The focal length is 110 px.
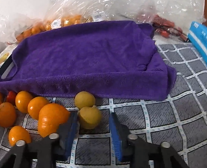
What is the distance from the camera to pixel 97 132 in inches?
4.62

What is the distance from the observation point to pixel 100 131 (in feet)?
0.39

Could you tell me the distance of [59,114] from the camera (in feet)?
0.33

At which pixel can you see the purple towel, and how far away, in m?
(87,57), 0.210 m

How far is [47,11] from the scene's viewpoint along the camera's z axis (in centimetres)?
34.4

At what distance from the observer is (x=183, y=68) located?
0.572 feet

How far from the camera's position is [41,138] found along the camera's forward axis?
114 millimetres

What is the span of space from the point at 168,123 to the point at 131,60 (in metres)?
0.12

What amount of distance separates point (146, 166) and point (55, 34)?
339mm

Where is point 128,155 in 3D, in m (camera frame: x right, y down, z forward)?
(0.017, 0.047, 0.062)

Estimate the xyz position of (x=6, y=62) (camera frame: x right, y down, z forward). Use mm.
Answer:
(-245, -58, 203)

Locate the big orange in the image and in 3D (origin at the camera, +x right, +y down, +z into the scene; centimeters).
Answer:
(52, 117), at (-5.0, 3.3, 9.8)

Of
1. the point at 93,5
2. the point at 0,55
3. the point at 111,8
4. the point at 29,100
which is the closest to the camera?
the point at 29,100

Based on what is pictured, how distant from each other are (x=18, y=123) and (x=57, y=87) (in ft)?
0.30

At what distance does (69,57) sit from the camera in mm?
217

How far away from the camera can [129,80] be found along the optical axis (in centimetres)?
13.0

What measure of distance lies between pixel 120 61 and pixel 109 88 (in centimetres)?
7.2

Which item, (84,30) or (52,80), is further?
(84,30)

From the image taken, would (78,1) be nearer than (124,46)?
No
